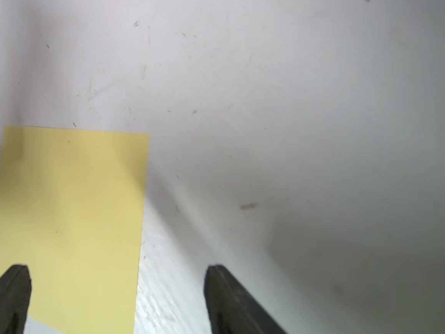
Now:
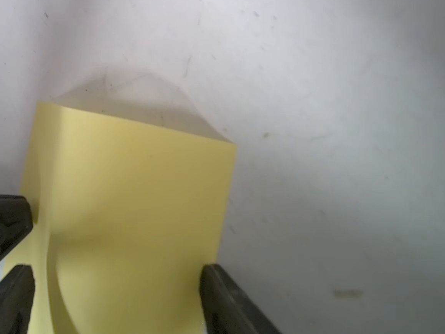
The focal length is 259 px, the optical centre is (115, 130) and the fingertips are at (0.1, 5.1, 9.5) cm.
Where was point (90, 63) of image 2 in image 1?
[78, 77]
